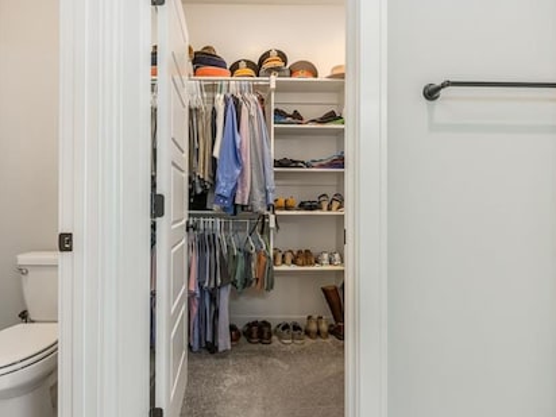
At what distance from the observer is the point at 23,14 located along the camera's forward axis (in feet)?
6.66

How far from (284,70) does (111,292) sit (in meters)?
2.13

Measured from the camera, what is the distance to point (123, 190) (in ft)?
3.44

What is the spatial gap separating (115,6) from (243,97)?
1.52 meters

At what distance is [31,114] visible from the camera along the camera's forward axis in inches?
81.6

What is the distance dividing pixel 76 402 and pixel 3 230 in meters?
1.59

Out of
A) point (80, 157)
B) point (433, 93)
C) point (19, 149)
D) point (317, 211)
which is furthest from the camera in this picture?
point (317, 211)

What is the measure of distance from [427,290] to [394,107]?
588 millimetres

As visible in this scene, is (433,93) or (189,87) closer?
(433,93)

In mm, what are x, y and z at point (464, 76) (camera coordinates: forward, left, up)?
(1220, -584, 422)

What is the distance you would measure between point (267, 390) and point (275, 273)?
100 cm

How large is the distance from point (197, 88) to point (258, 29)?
905mm

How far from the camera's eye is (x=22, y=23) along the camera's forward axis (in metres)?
2.03

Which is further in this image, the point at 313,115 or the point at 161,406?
the point at 313,115

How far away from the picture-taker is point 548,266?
1288mm

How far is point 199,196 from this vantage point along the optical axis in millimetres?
2530

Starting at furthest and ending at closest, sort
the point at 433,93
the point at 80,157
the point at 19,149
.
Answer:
the point at 19,149
the point at 433,93
the point at 80,157

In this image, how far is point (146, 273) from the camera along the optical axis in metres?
1.13

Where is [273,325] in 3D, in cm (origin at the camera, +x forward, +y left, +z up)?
(298, 6, -95)

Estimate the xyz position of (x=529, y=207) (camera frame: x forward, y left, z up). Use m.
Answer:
(1.27, -0.80, 0.01)

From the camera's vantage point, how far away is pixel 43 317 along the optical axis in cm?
183

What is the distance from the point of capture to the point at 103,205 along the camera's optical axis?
1010 mm

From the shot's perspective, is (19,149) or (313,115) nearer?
(19,149)
